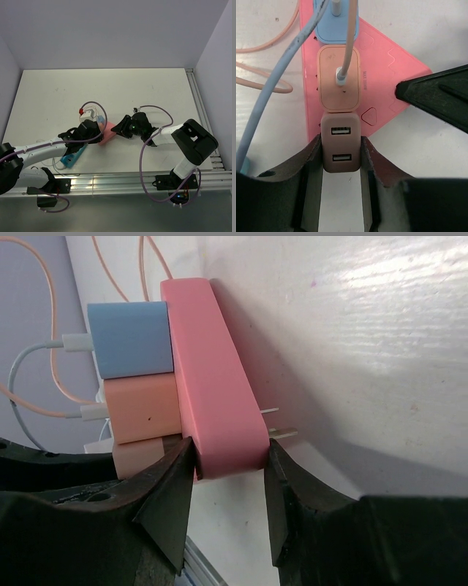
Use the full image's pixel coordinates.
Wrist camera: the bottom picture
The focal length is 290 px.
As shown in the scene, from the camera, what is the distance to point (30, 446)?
0.616 meters

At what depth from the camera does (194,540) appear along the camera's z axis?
363mm

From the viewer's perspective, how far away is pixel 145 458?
0.609ft

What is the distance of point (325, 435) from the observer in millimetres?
142

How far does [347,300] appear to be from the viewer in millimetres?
115

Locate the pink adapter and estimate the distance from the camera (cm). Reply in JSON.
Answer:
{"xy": [212, 367], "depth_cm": 14.1}

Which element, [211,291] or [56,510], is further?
[211,291]

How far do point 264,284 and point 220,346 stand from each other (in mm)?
40

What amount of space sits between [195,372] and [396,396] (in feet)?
0.287

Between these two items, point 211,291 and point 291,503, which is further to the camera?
point 211,291

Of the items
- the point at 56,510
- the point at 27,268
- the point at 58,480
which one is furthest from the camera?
the point at 27,268

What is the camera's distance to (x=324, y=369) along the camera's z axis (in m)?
0.133

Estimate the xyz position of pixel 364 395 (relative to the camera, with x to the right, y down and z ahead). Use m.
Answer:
(0.052, -0.006, 0.119)

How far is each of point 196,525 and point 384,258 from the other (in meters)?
0.323

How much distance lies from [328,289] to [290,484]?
0.085 metres

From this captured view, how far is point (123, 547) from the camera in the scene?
0.195 ft

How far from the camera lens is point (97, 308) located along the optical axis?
155 millimetres

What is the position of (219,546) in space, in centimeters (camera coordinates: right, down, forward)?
(-2.1, 14.2, 29.6)
